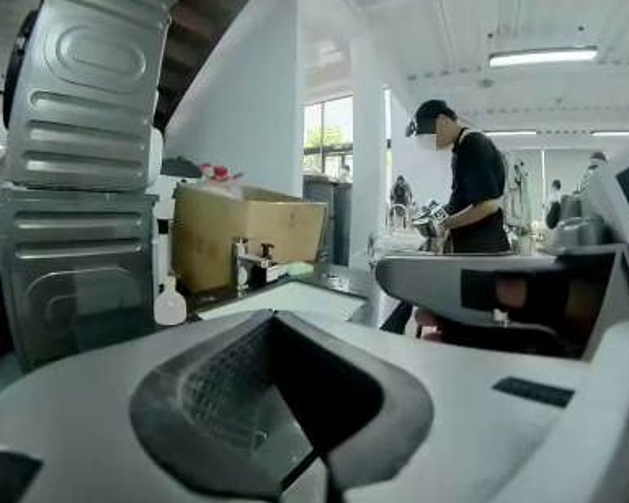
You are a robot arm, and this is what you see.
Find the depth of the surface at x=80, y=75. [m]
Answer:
0.416 meters
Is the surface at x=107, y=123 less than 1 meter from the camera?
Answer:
yes
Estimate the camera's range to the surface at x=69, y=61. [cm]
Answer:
36.7 centimeters
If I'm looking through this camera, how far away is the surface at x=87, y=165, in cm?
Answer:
53.1 centimeters
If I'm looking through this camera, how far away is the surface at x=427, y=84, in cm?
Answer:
290.5 centimeters
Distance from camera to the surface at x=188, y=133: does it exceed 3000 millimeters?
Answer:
no
